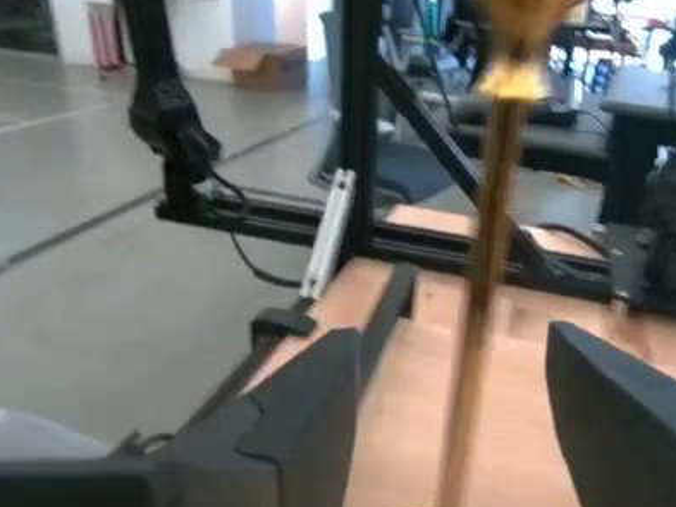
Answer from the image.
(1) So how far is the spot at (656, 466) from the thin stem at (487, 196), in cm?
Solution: 5.4
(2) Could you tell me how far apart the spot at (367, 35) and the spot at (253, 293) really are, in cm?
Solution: 166.6
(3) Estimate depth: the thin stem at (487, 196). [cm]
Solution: 10.2
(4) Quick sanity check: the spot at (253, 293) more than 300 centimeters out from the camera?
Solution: nope
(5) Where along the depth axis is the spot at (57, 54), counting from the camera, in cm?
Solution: 596.6
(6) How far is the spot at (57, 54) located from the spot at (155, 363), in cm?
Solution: 532.3
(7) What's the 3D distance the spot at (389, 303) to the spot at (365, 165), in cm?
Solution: 38.9
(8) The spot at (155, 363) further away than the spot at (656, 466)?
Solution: yep
